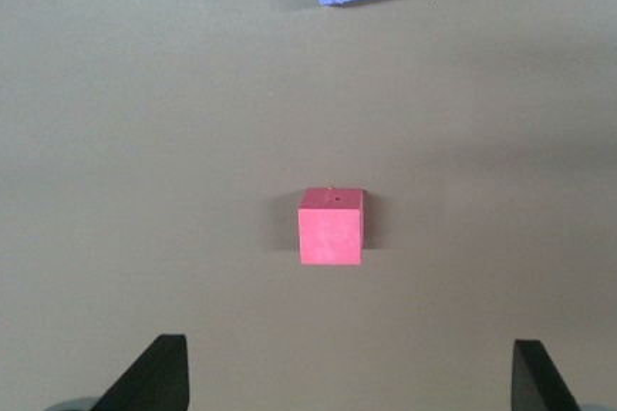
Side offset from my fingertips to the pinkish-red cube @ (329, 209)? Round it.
Left by 4 cm.

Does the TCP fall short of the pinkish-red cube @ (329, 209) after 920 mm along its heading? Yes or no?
No.

